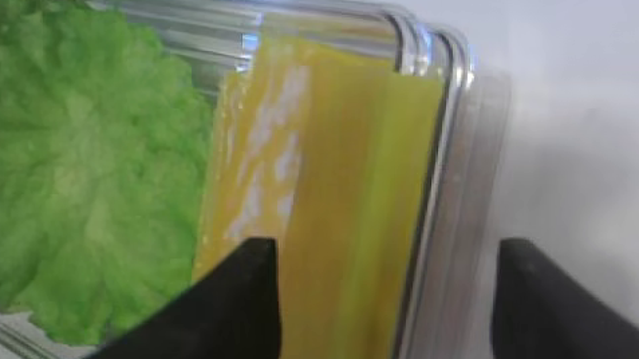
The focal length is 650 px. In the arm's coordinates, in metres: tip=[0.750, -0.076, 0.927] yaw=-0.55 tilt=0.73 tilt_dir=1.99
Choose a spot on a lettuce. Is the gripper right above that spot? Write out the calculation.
Lettuce: at (85, 125)
Going straight down, the gripper lands at: (554, 273)
Offset right in the image ≈ -0.156 m
Offset up in the image ≈ 0.043 m
Image right, in the arm's axes = (cos(yaw), sin(yaw)) = (cos(-0.55), sin(-0.55)) = (0.853, -0.523)
Image up, in the arm's axes = (-sin(yaw), cos(yaw)) = (0.523, 0.853)
Move = offset right × image right + offset up × image up = -0.156 × (0.853, -0.523) + 0.043 × (0.523, 0.853) = (-0.111, 0.118) m
Target = tip + move = (0.750, -0.076) + (-0.111, 0.118) = (0.639, 0.042) m
Length of the move = √((-0.111)² + 0.118²) = 0.162 m
Lined up (within 0.02 m)? 0.162 ≥ 0.02, so no
